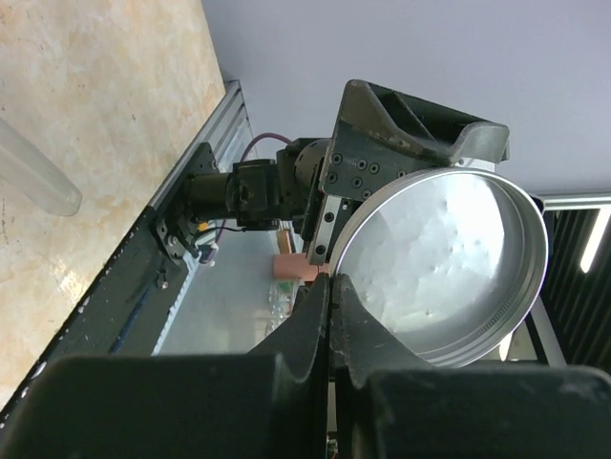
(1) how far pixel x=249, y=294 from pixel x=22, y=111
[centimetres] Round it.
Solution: Straight line: 54 centimetres.
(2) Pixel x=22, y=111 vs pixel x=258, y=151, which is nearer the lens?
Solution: Pixel x=22, y=111 is the nearer one.
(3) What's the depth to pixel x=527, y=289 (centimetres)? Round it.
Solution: About 16 centimetres from the camera.
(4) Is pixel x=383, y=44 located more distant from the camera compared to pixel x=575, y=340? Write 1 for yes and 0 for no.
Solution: 0
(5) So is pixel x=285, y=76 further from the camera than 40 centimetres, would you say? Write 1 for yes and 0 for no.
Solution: 1
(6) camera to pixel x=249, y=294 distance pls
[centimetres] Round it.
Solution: The depth is 81 centimetres.
